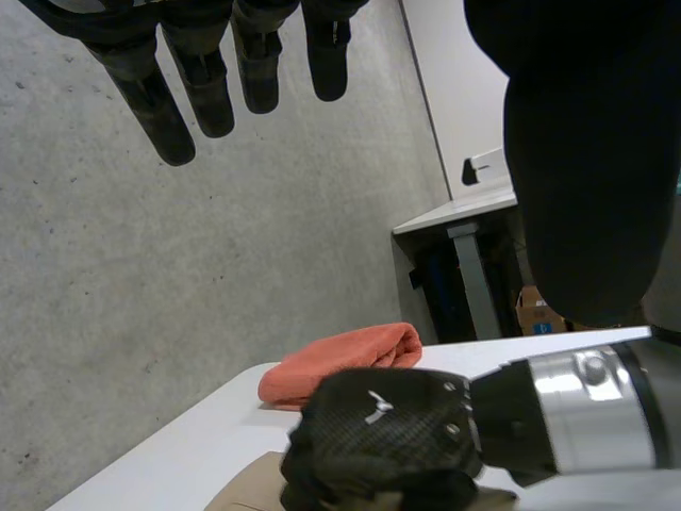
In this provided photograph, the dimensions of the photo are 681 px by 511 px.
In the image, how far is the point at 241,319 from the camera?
94.0 centimetres

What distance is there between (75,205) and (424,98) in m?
2.322

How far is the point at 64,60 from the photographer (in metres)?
0.701

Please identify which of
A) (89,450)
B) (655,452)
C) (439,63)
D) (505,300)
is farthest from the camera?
(439,63)

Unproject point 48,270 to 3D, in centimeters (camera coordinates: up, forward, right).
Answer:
(-1.8, 62.0, -43.9)

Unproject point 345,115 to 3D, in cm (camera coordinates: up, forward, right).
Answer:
(55.3, 160.7, 1.4)

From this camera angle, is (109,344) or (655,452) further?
(109,344)

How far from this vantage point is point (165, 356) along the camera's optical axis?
2.496 ft

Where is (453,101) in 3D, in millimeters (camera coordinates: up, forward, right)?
(917, 2422, 653)

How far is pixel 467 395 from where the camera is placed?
244 millimetres

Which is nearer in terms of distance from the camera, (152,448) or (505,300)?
(152,448)

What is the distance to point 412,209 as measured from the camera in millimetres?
2063

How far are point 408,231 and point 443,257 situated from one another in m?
0.252

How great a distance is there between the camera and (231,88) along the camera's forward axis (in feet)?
3.470

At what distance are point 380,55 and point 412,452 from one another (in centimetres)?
216.8

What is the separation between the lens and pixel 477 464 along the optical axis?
0.229m

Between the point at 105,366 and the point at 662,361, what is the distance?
0.717m

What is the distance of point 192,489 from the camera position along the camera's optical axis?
0.498 m

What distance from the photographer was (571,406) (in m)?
0.212

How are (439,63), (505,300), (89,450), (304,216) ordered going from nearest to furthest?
(89,450), (304,216), (505,300), (439,63)

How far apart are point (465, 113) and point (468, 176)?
1.910ft

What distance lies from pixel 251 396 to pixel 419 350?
1.008 ft

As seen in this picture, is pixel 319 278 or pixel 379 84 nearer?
pixel 319 278
